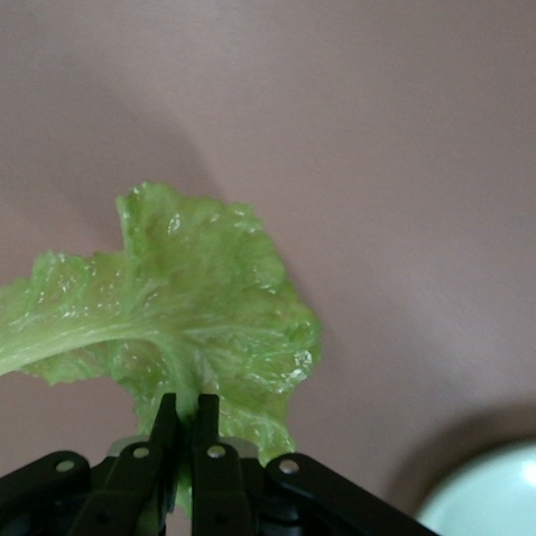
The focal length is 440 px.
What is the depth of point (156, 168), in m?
0.271
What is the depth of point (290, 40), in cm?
24.5
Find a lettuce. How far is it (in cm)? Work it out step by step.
Location: (192, 312)
Edge pixels: (5, 286), (317, 341)
Apparent size = sqrt((317 - 5)^2 + (341 - 286)^2) = 317 px
Real size: about 11.9 cm
Distance from the camera = focal length * real size / apparent size = 440 * 11.9 / 317 = 16.5 cm
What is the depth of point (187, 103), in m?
0.260
